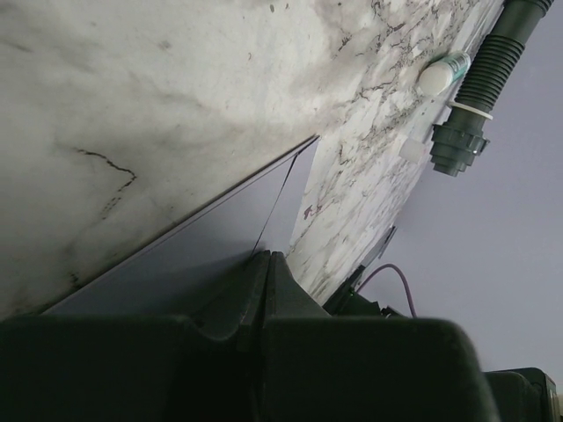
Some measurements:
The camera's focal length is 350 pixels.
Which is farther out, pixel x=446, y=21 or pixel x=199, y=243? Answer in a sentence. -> In this photo, of pixel x=446, y=21 and pixel x=199, y=243, the more distant one is pixel x=446, y=21.
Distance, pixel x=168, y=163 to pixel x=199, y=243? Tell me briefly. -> Straight-line distance, pixel x=168, y=163 to pixel x=199, y=243: 0.033 metres.
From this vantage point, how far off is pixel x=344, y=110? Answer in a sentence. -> Pixel x=344, y=110 appears at a camera distance of 0.146 metres.
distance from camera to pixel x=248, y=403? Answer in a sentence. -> Pixel x=248, y=403 is at a depth of 0.069 metres.
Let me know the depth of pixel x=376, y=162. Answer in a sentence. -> Looking through the camera, pixel x=376, y=162 is about 0.260 metres away.
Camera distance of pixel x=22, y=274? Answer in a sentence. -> The camera's distance to pixel x=22, y=274 comes out to 0.058 metres.
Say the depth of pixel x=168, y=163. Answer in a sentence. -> The photo places pixel x=168, y=163 at a depth of 0.074 metres.
